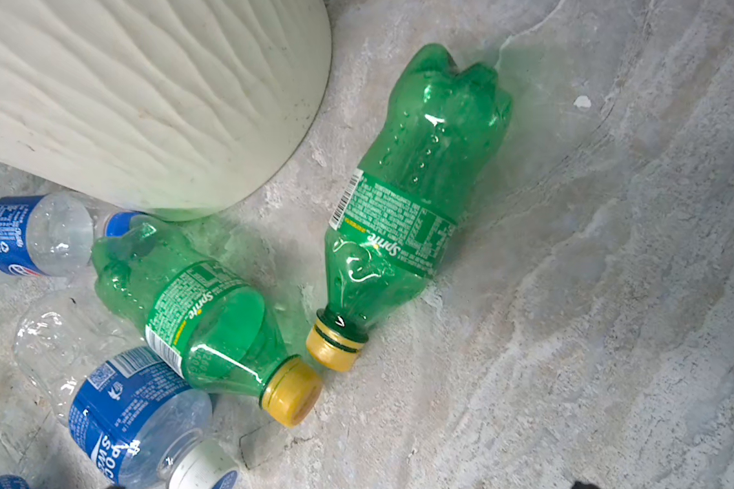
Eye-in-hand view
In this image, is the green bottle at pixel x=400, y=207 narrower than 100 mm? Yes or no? yes
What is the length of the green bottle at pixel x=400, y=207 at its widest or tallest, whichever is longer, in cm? 15.5 cm
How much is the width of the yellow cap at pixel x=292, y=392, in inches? 1.2 in
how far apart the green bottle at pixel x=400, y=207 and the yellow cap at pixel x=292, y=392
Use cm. 10.0 cm
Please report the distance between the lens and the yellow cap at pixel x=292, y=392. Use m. 0.217 m
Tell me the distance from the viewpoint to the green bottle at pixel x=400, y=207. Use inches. 8.1 in
